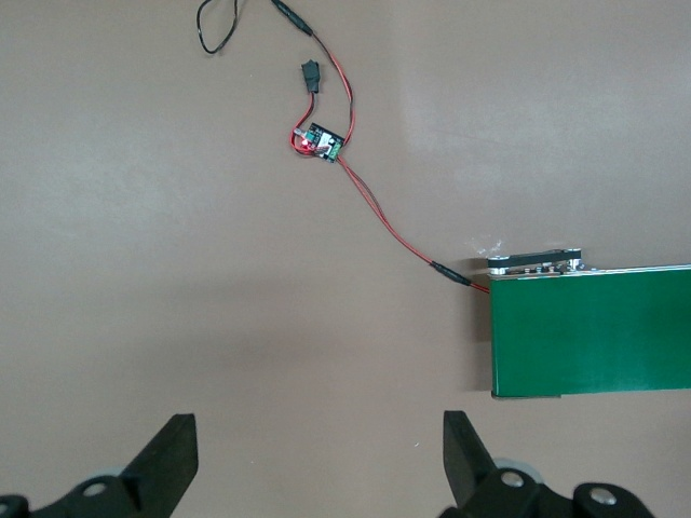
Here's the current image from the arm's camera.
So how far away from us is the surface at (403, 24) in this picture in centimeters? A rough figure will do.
Approx. 53 cm.
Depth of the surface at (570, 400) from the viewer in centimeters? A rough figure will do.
Approx. 59 cm.
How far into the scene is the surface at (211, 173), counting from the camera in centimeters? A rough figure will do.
Approx. 57 cm.
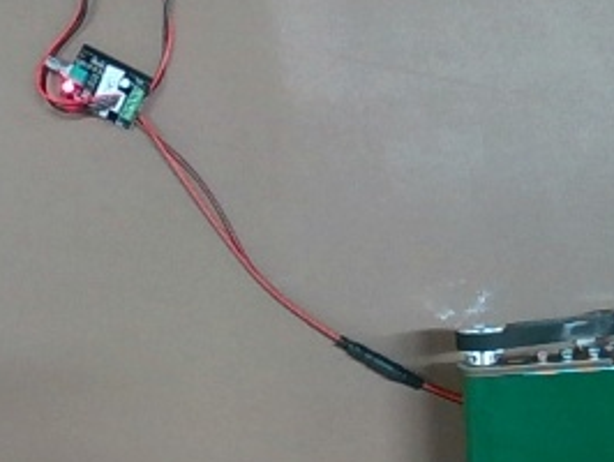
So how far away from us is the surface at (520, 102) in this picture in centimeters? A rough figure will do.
Approx. 59 cm.
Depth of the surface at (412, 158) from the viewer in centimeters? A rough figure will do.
Approx. 58 cm.
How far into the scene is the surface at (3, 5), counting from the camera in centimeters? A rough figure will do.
Approx. 56 cm.
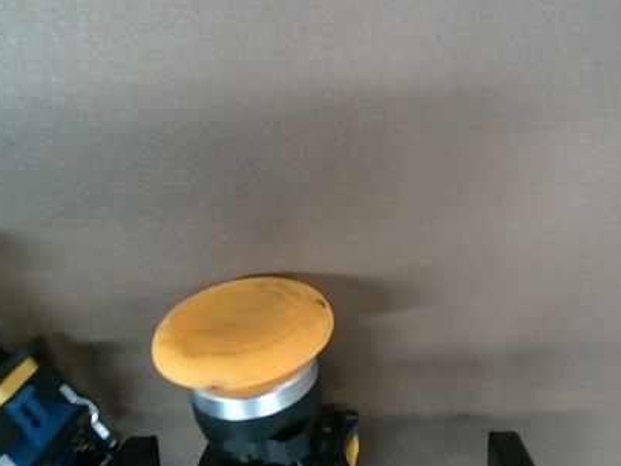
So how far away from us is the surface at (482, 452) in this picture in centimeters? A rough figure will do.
Approx. 16 cm.
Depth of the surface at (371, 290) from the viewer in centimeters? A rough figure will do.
Approx. 14 cm.
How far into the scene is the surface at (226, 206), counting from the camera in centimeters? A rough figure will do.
Approx. 14 cm.
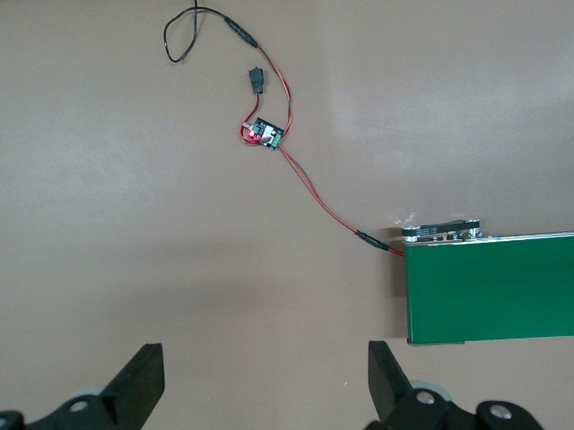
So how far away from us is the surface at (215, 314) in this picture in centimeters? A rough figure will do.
Approx. 61 cm.
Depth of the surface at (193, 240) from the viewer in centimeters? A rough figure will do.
Approx. 60 cm.
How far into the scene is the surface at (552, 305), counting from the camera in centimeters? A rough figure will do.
Approx. 49 cm.
